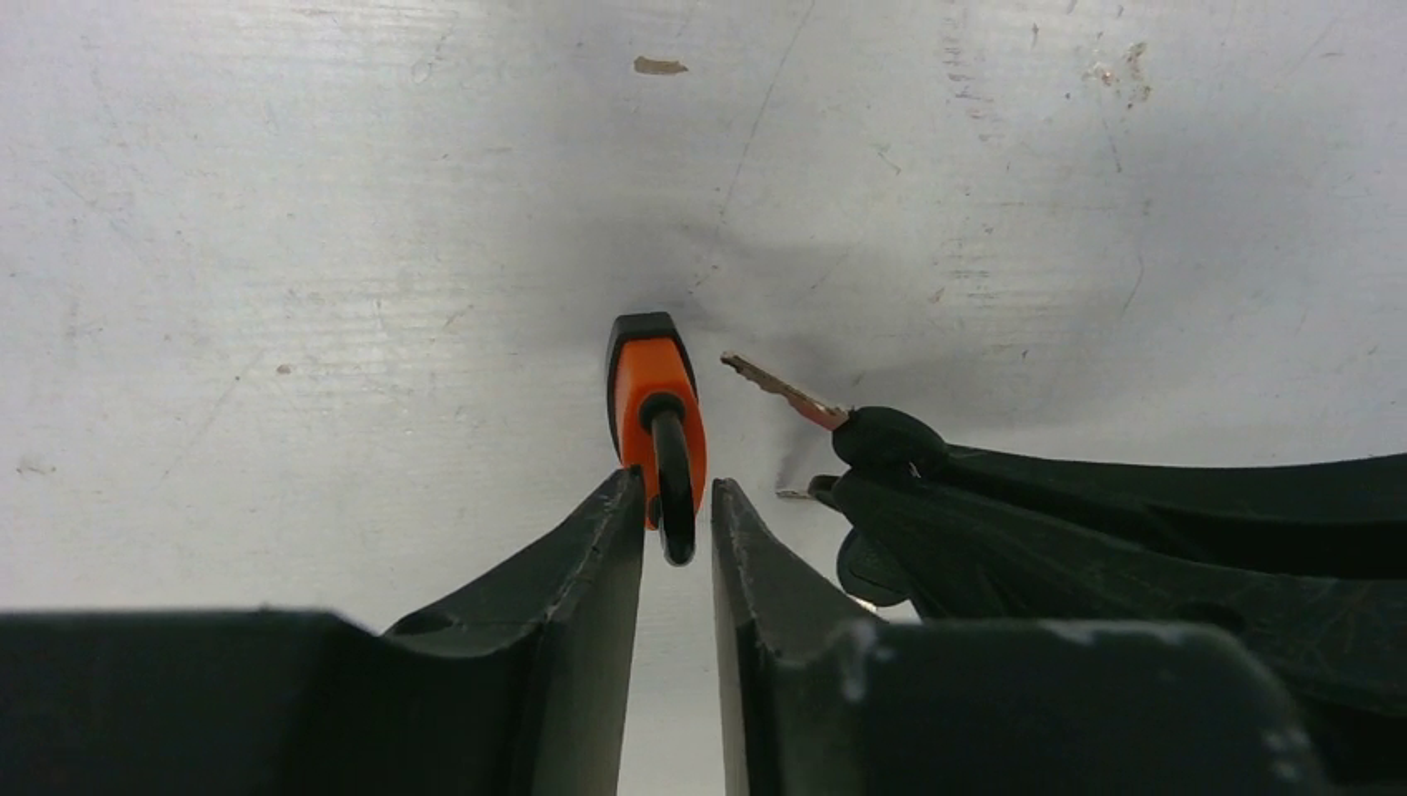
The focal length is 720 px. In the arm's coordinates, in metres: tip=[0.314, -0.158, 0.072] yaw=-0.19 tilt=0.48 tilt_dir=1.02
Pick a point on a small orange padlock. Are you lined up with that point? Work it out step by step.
Small orange padlock: pixel (651, 408)
Spot straight below the gripper: (674, 488)
Offset right in the image ≈ -0.002 m
Offset up in the image ≈ 0.010 m
Image right, in the arm's axes = (cos(yaw), sin(yaw)) = (cos(-0.19), sin(-0.19)) = (0.982, -0.189)
Image up, in the arm's axes = (-sin(yaw), cos(yaw)) = (0.189, 0.982)
Move = offset right × image right + offset up × image up = -0.002 × (0.982, -0.189) + 0.010 × (0.189, 0.982) = (0.000, 0.010) m
Target = tip + move = (0.314, -0.158) + (0.000, 0.010) = (0.314, -0.148) m
Length of the move = √(0.000² + 0.010²) = 0.010 m
Lined up (within 0.02 m)? 0.010 < 0.02, so yes
